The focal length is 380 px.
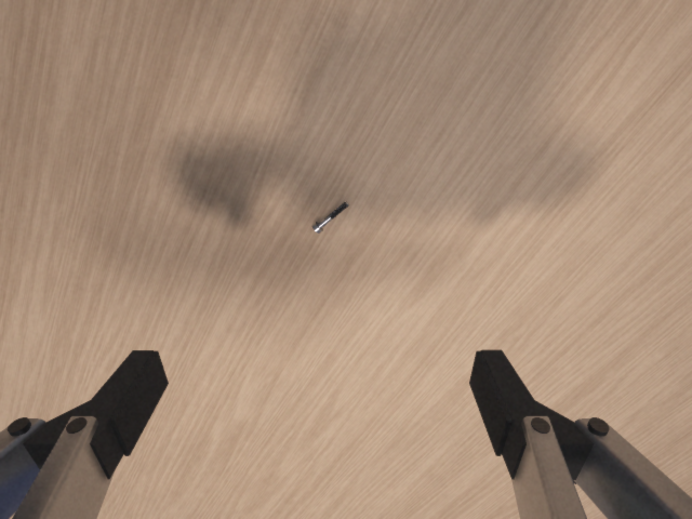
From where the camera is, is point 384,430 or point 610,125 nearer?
point 610,125

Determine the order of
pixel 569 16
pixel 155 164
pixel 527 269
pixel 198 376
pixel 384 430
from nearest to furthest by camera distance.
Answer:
1. pixel 569 16
2. pixel 155 164
3. pixel 527 269
4. pixel 198 376
5. pixel 384 430

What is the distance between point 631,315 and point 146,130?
0.901 ft

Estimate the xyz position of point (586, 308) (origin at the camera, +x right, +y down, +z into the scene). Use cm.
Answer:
(13.8, 2.8, 21.5)

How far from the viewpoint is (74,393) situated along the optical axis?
24.4cm

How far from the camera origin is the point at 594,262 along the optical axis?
0.658ft

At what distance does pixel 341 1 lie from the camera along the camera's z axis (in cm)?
14.6

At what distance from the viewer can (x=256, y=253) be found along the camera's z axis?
0.648 feet

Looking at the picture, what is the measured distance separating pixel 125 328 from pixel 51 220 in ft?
0.231

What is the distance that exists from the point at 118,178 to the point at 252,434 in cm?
18.7

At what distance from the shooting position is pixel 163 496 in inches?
11.74

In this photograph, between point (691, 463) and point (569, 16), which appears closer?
point (569, 16)

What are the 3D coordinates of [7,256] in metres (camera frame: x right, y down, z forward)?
(-0.179, -0.001, 0.198)

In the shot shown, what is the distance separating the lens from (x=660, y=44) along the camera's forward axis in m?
0.153

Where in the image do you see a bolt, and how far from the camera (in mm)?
(329,217), 184 mm

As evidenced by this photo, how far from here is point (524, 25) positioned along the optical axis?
0.493 ft

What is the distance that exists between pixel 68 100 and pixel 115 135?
2.2 centimetres

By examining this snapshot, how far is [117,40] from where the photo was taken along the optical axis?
0.152 metres
